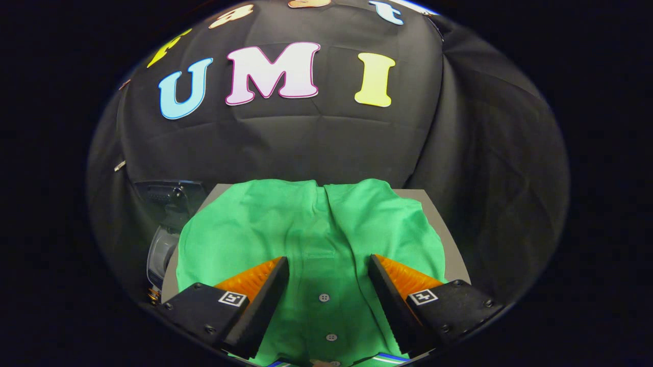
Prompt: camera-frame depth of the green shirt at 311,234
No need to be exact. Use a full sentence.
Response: Along the camera's viewing axis, the green shirt at 311,234 is 17cm out.

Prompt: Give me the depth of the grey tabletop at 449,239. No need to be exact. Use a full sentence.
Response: In camera coordinates, the grey tabletop at 449,239 has a depth of 17cm.

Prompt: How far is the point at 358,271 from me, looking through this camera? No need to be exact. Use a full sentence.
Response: The distance between the lens and the point at 358,271 is 13cm.

